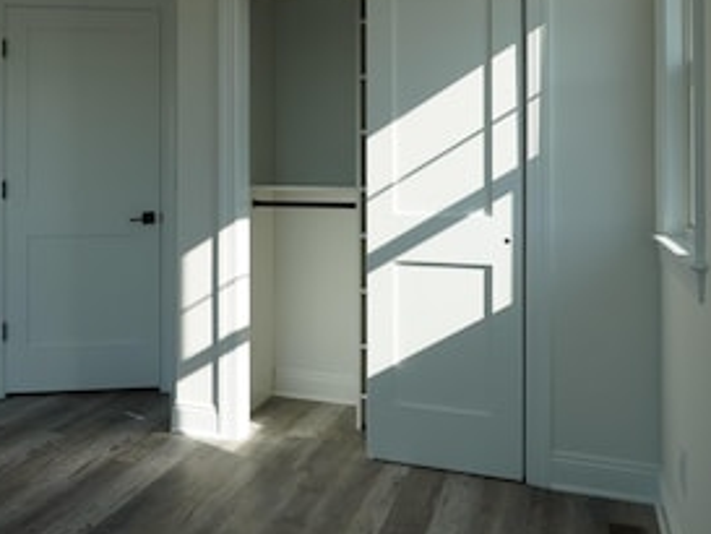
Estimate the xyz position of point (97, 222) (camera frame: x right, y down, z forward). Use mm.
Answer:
(-1396, -238, 3988)

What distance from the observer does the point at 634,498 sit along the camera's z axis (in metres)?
3.07

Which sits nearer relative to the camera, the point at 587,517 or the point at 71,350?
the point at 587,517

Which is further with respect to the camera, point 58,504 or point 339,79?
point 339,79

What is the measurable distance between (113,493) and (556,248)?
1894mm

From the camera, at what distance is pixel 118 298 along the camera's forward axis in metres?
4.07

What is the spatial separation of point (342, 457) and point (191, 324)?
87cm

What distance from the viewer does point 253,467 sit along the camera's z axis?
3.21 meters

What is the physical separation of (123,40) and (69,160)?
2.33 feet

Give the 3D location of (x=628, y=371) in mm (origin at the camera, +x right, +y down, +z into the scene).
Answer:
(969, 357, 3023)

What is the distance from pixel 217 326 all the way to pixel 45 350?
3.90ft

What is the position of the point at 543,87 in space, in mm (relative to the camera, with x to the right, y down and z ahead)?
(692, -687, 2939)

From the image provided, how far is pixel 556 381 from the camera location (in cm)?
310

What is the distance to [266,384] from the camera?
13.4 feet

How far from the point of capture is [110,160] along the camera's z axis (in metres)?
3.96

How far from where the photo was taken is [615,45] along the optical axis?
2.86m

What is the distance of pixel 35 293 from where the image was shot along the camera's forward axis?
3.95 metres

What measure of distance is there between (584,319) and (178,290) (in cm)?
173

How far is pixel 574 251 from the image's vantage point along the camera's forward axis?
9.84 feet

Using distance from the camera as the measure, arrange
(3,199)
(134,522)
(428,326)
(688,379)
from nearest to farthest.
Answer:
1. (688,379)
2. (134,522)
3. (428,326)
4. (3,199)

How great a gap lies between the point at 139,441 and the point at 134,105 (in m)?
1.73

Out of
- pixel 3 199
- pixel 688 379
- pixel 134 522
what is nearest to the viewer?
pixel 688 379

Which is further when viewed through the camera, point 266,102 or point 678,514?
point 266,102
